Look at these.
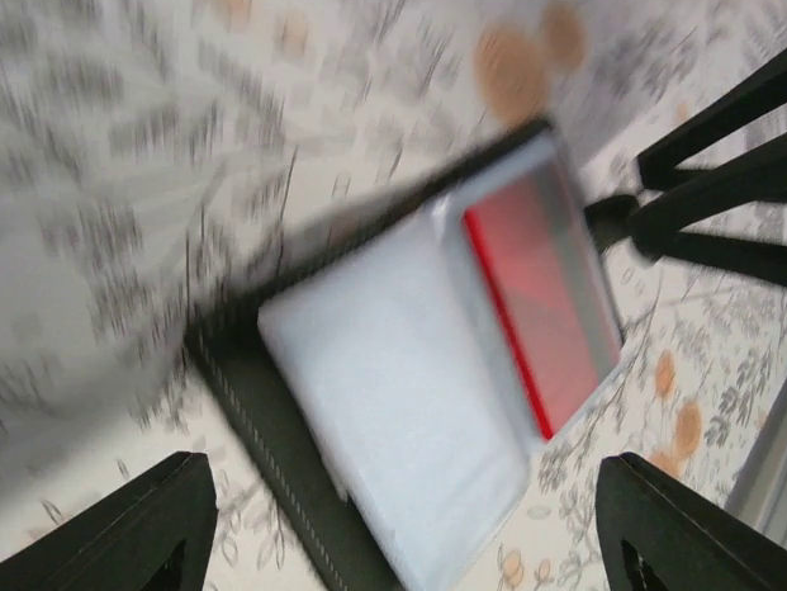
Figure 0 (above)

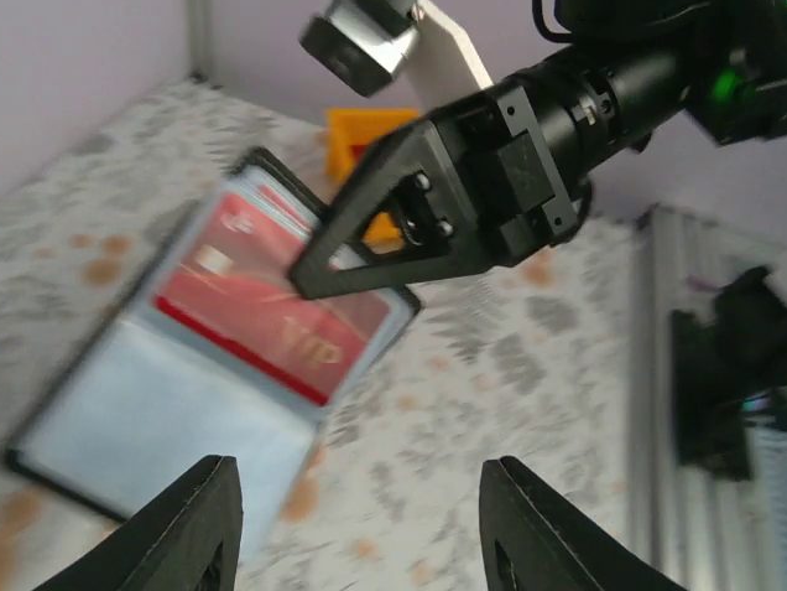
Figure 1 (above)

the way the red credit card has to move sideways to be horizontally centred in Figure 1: right.
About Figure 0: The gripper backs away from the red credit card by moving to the left.
